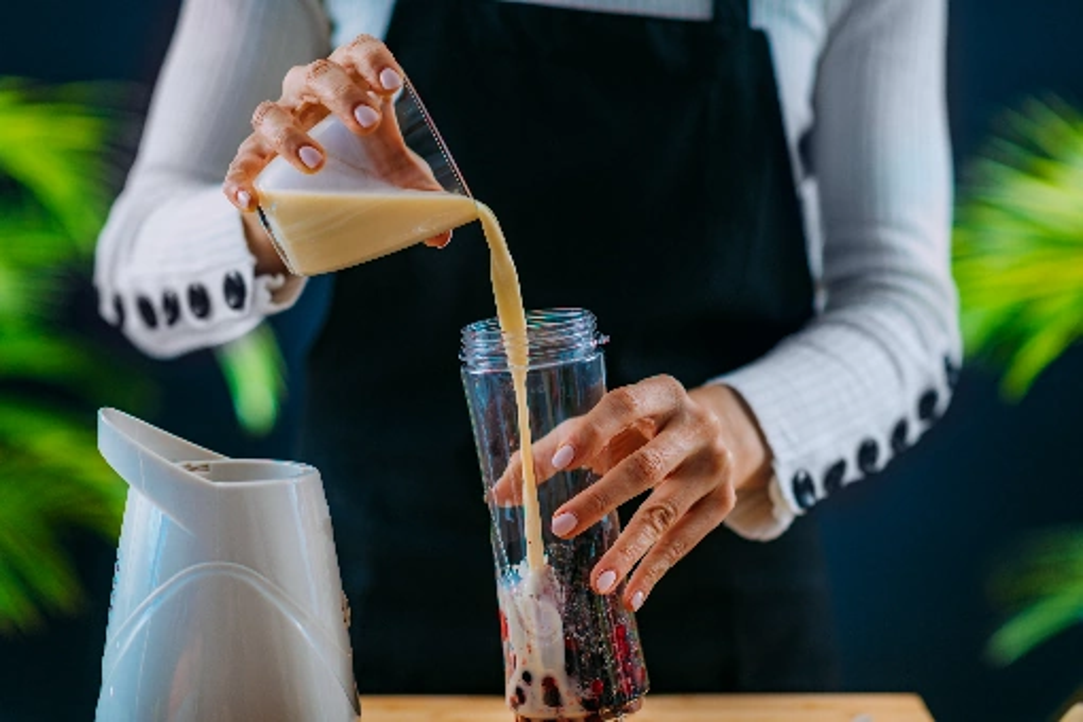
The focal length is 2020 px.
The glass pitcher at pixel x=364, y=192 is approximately 68 millimeters in width.
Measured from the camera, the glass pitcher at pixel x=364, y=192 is 919 millimeters away.
